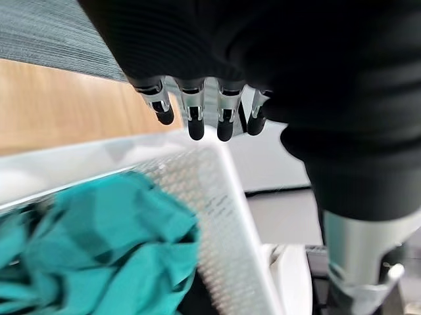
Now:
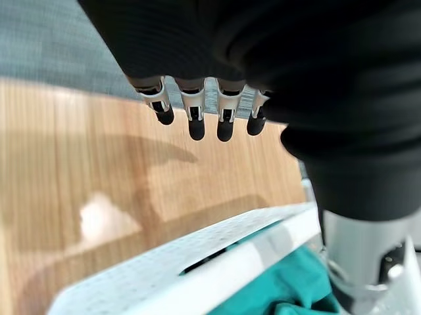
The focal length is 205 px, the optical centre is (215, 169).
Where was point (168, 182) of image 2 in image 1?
[20, 145]
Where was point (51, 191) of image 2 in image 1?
out of view
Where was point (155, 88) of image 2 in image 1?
on the gripper
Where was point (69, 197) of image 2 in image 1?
out of view
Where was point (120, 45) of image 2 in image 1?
on the gripper
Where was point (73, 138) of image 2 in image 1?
out of view
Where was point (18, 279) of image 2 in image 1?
out of view
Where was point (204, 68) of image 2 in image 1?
on the gripper
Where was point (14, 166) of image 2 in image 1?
out of view
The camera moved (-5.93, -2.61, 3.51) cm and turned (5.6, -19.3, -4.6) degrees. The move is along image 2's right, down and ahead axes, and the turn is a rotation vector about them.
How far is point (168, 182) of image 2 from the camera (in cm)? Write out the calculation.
Match in image 1: (20, 145)
Lens distortion: small
With the camera's turn undone = (20, 145) rotated by (-5.6, 19.3, 4.6) degrees = (125, 158)
Disparity in x = 125 - 168 = -43 px
Pixels from centre = 125 - 215 = -90 px
Depth = (focal length × move right - pixels from centre × move ahead) / disparity = (205 × (-5.93) - (-90) × 3.51) / (-43) = (-1215.65 - (-315.9)) / (-43) = -899.75 / (-43) = 20.9 cm
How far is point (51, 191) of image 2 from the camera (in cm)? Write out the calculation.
Match in image 1: out of view, so can't triangulate
Depth by eye ≈ 15.1 cm
